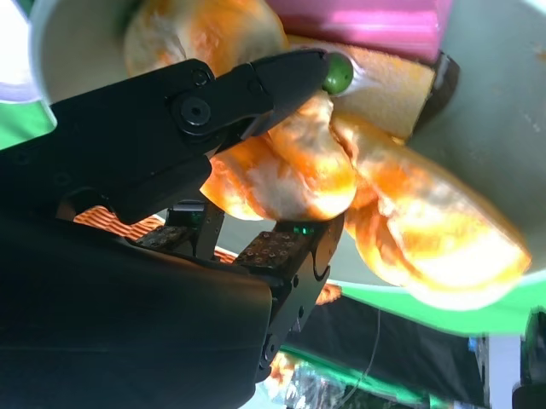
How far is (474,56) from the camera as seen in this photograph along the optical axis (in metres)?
0.151

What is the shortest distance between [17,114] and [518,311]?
0.591 metres

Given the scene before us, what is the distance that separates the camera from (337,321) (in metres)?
0.922

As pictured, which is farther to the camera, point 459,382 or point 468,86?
point 459,382

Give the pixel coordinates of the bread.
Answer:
(342,170)

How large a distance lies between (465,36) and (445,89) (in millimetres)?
30

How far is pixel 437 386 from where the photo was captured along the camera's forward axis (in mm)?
916

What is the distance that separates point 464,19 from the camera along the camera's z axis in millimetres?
139

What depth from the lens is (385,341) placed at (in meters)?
0.931

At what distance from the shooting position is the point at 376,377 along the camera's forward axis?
888 millimetres

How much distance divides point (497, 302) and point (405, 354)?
24.54 inches

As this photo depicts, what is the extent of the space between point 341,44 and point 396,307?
0.488 metres

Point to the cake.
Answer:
(376, 22)

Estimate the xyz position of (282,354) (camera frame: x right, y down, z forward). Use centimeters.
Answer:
(1.8, 40.8, 89.8)

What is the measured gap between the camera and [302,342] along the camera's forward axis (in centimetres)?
87.9

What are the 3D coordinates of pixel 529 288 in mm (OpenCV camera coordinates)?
(260, 87, 337)

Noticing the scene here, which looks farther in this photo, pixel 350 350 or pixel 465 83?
pixel 350 350

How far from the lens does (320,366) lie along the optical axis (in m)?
0.901

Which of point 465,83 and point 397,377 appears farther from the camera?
point 397,377
